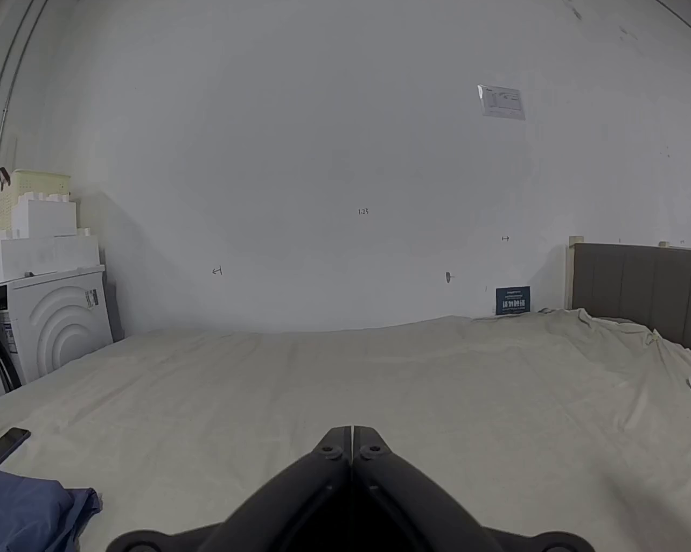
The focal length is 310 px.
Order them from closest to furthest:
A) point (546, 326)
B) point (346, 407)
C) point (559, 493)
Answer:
point (559, 493)
point (346, 407)
point (546, 326)

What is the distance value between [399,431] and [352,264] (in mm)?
838

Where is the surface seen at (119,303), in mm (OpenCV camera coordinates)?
(-1185, 122, 1313)

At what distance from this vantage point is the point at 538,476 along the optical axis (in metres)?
0.311

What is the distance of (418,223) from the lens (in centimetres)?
122.6

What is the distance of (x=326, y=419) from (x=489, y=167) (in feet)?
3.931

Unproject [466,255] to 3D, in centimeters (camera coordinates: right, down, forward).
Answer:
(51.3, -9.3, 122.9)

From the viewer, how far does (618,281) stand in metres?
0.809

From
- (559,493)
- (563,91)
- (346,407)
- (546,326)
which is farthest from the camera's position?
(563,91)

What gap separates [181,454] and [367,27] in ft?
5.531

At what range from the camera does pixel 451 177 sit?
1.201m

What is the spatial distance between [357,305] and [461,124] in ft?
3.014

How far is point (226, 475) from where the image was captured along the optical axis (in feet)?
1.215

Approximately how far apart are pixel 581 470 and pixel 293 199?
1.250 m

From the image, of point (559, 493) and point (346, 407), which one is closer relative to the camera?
point (559, 493)

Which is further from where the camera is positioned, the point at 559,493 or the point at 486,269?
the point at 486,269

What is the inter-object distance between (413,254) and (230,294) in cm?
80.5

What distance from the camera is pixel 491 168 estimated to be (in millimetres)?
1188

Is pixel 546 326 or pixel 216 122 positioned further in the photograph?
pixel 216 122

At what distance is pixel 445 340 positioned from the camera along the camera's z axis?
936mm

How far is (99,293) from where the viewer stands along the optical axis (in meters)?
1.134

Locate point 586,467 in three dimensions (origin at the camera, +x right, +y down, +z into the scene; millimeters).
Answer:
(359, 277, 294)

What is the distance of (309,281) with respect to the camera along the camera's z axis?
1.264m
